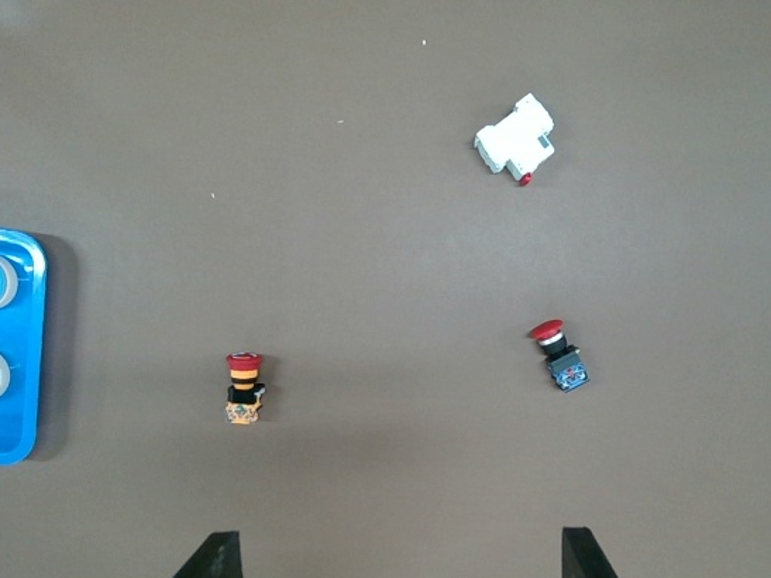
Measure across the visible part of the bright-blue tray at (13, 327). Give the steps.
Real size ≈ 25.7 cm
Edges: (14, 231), (14, 461)
Apparent size = 461 - 231 = 230 px
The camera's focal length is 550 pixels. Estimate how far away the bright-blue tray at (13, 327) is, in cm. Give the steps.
Distance = focal length × real size / apparent size = 550 × 25.7 / 230 = 61.5 cm
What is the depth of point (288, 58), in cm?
60.7
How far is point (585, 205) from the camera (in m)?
0.627
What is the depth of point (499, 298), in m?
0.636
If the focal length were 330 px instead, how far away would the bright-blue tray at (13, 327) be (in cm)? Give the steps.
Distance = focal length × real size / apparent size = 330 × 25.7 / 230 = 36.9 cm
